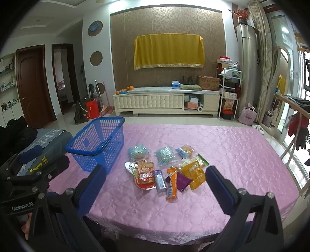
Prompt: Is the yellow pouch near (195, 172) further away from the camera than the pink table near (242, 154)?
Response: No.

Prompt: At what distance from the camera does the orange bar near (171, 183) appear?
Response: 329 mm.

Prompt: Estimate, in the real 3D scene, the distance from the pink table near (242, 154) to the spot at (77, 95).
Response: 4099 mm.

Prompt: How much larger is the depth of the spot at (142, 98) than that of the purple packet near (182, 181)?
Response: 1425 mm.

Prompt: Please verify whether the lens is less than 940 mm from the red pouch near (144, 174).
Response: Yes.

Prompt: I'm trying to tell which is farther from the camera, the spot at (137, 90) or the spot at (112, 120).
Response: The spot at (137, 90).

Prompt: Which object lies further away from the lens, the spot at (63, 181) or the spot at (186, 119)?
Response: The spot at (186, 119).

